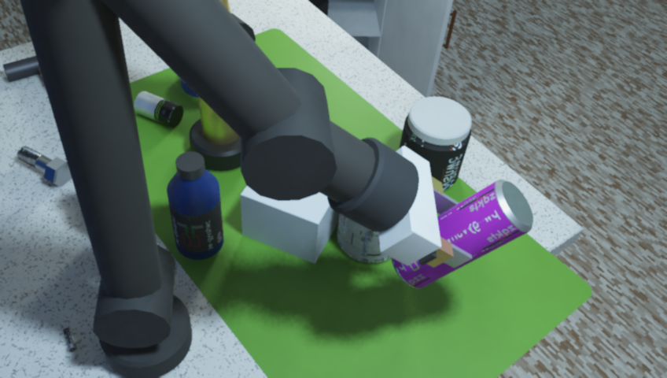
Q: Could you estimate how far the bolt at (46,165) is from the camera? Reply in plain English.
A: I'd estimate 32 inches.
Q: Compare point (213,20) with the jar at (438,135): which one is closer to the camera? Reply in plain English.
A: It looks like point (213,20) is nearer.
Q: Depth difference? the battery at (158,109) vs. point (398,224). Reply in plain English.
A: It's 14 inches deeper.
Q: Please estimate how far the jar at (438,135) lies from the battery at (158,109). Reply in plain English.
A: Best guess: 15 inches.
